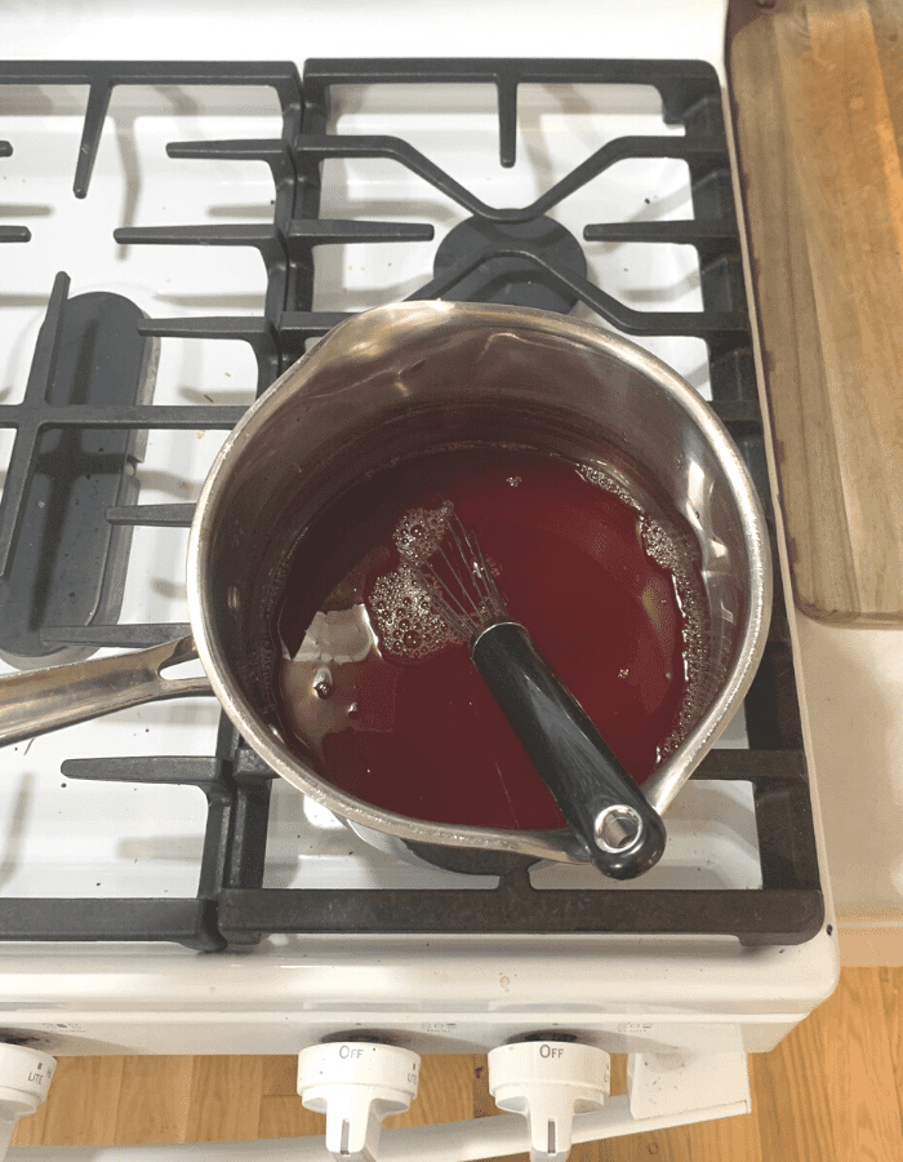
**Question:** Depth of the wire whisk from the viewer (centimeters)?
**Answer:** 49.9 cm.

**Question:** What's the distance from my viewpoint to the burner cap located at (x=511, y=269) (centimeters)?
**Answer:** 70.6 cm.

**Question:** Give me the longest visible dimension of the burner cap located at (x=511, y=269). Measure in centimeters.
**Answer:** 7.7 cm.

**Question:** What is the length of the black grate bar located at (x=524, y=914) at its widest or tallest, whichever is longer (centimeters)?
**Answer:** 24.5 cm.

